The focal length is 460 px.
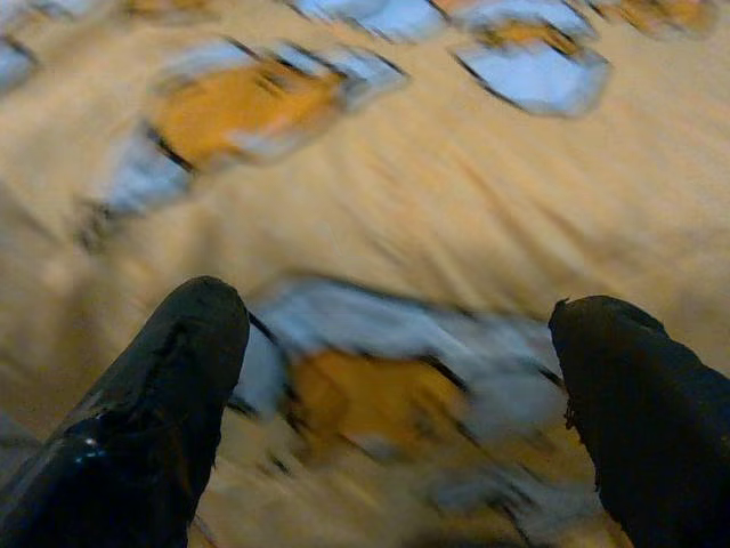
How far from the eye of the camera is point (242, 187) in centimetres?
30.1

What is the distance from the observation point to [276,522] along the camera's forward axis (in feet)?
1.41

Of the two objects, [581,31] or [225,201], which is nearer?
[225,201]

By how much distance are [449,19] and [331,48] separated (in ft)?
0.42

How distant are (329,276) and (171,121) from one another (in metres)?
0.16

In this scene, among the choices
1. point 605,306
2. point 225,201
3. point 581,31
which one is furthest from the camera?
point 581,31

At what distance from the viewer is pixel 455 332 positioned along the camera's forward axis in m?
0.31

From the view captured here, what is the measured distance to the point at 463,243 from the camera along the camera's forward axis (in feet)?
1.01

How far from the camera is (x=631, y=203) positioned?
1.029 feet

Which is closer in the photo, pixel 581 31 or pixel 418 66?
pixel 418 66

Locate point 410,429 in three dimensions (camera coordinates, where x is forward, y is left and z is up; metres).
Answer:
(0.348, -0.034, -0.117)

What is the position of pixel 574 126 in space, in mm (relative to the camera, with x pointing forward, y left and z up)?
(359, -162, 113)

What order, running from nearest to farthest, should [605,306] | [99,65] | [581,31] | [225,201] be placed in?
[605,306]
[225,201]
[99,65]
[581,31]

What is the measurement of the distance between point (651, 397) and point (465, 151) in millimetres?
285

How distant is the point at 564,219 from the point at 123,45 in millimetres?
366

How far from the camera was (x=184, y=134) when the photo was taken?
32.1 centimetres

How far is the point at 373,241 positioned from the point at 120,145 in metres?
0.19

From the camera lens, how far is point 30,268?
316 millimetres

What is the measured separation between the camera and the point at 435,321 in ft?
1.01

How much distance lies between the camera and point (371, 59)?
38.9 cm

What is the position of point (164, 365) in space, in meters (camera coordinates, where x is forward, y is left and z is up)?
(0.067, 0.029, -0.013)

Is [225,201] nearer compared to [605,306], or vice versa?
[605,306]

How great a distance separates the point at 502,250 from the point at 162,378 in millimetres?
274
